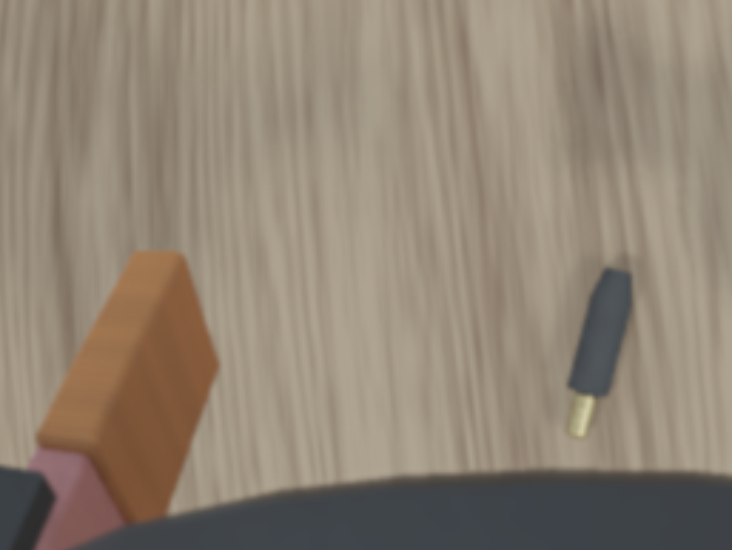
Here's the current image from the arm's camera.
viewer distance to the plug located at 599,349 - 196 millimeters.
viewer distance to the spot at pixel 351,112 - 227 millimeters.
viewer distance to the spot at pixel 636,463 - 202 millimeters.
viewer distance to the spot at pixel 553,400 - 209 millimeters.
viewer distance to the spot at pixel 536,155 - 212 millimeters.
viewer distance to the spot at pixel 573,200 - 209 millimeters.
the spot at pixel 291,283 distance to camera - 229 millimeters.
